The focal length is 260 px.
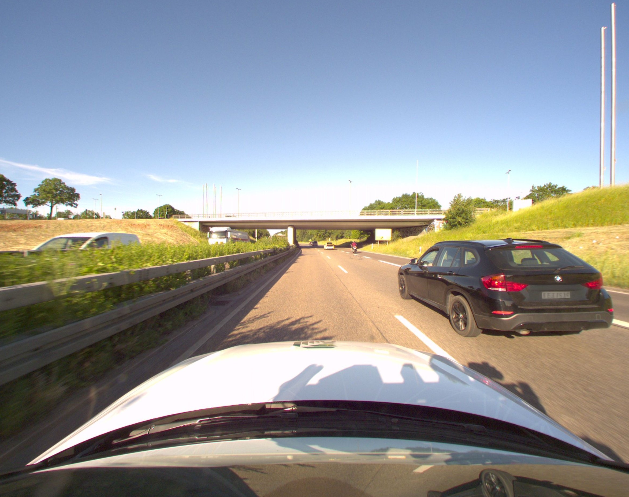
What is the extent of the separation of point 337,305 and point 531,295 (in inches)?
154

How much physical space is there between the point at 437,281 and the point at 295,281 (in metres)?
6.00

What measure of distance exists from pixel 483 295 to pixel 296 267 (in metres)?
12.4

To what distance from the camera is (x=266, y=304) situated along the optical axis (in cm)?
645

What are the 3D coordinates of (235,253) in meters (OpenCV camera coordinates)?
(-2.72, 0.17, 8.92)

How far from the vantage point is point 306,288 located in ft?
28.4

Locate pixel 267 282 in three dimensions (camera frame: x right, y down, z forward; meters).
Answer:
(-1.82, 1.29, 10.02)

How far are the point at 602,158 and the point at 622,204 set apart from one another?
12.9 m

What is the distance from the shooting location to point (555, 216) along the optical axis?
80.0 ft

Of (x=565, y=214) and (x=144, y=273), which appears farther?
(x=565, y=214)

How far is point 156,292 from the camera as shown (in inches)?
176

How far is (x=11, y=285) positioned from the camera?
2.29 m

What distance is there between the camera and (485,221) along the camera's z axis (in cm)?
3271

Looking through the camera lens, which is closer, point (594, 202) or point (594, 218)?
point (594, 218)

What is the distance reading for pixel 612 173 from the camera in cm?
2626

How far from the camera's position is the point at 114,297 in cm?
328

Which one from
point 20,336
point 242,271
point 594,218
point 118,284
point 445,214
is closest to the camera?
point 20,336

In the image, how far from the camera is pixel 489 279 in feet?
11.8

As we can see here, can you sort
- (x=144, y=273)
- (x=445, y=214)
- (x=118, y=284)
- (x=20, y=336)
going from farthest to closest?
(x=445, y=214), (x=144, y=273), (x=118, y=284), (x=20, y=336)

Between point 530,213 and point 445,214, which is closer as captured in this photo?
point 530,213

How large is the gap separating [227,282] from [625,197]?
31450 mm

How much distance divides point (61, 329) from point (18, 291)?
0.48m

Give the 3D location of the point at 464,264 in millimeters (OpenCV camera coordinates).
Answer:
(2496, 253, 4389)
